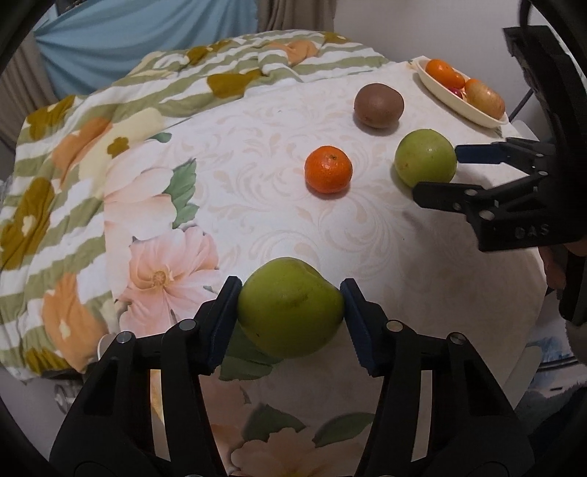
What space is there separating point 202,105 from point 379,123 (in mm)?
511

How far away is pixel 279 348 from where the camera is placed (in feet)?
0.301

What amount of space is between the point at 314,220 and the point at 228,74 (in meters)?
0.607

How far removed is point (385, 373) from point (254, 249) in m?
0.112

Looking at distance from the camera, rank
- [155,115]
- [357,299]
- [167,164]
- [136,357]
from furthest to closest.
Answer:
[155,115] > [167,164] > [357,299] > [136,357]

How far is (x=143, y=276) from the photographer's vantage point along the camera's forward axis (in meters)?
0.137

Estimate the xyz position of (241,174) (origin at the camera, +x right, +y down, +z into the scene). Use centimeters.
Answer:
(-4.2, -4.1, 18.0)

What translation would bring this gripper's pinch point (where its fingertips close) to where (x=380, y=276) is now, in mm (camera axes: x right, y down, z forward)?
(60, 0, 12)

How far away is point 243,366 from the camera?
0.115 m

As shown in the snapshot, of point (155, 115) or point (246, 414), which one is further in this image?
point (155, 115)

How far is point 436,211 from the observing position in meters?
0.167

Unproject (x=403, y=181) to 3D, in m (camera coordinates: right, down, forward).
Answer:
(0.098, -0.038, 0.181)

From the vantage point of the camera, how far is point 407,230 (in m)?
0.159

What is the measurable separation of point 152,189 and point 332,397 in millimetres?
212

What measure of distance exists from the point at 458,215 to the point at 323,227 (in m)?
0.131

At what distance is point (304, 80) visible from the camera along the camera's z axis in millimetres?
610

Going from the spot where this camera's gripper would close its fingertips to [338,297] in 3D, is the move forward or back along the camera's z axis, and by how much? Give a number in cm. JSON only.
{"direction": "back", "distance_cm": 3.0}

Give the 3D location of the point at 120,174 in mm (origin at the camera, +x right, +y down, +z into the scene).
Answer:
(-178, -52, 182)

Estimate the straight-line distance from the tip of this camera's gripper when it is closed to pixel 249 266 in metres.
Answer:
0.032

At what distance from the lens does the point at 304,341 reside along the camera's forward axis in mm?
91

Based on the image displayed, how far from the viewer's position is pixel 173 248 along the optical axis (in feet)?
0.487

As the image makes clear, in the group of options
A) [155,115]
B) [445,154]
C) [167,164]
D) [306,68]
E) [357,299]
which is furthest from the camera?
[306,68]

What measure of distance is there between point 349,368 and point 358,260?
0.073 m

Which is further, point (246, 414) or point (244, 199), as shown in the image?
point (244, 199)

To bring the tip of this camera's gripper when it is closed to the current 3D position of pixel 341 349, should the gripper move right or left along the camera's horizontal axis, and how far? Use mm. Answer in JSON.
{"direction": "right", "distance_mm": 31}

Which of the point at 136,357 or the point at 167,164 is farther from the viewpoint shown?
the point at 167,164

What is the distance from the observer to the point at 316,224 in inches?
6.30
